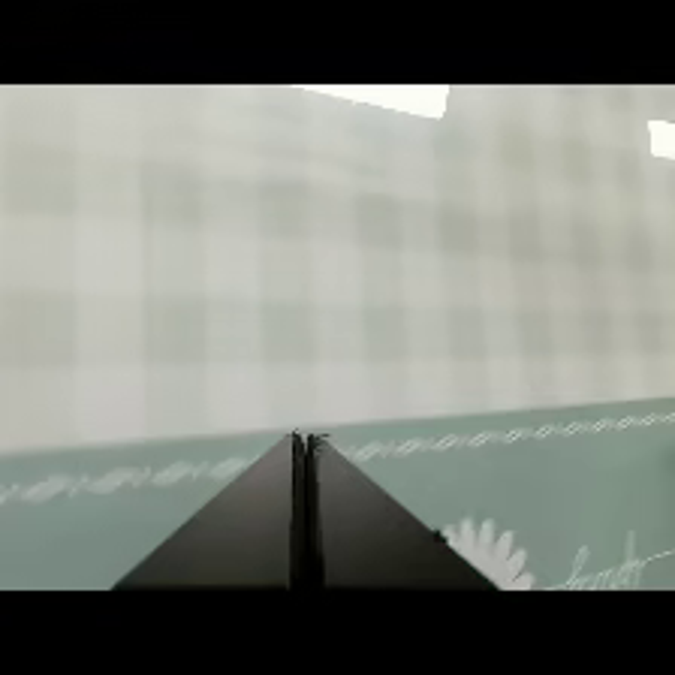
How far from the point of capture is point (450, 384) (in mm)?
530

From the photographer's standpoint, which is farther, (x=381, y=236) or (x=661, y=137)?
(x=661, y=137)

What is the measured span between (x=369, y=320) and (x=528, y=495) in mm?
188

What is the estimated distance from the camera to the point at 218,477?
0.426 meters

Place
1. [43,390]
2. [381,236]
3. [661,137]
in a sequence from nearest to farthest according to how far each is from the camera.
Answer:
[43,390], [381,236], [661,137]

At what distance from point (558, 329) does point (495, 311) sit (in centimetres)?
7.2

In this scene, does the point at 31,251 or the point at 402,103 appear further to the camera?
the point at 402,103

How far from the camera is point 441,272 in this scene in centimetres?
54.3

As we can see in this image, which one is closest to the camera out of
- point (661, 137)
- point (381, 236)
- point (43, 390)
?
point (43, 390)

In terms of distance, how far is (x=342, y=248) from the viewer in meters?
0.498

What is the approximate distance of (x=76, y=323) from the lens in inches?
15.61

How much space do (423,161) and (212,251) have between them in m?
0.197

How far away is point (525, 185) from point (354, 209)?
0.609 feet

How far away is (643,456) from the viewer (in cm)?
62.8

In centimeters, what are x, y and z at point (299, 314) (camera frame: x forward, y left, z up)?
(47.3, 1.0, 2.2)

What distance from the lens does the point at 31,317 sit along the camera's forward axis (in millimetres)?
385

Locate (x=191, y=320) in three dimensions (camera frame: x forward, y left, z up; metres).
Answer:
(0.432, 0.074, 0.017)

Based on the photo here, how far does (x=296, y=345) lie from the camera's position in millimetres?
468

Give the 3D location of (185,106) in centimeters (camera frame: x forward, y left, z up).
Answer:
(45.0, 8.0, 15.1)

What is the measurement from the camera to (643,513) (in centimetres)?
61.3

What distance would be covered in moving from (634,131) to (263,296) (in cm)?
46.7

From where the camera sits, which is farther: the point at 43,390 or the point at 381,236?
the point at 381,236

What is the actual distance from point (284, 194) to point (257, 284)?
67 mm
